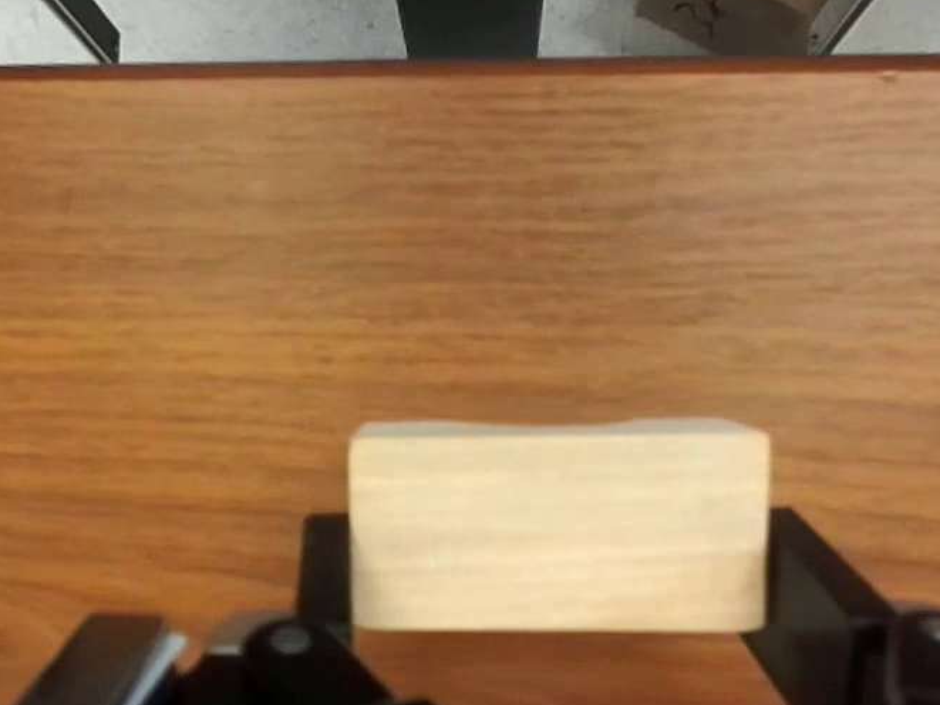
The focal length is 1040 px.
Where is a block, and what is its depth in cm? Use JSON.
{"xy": [531, 529], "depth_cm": 15.7}
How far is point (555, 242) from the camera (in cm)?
20.7
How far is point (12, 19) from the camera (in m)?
1.085
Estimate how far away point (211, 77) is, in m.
0.216
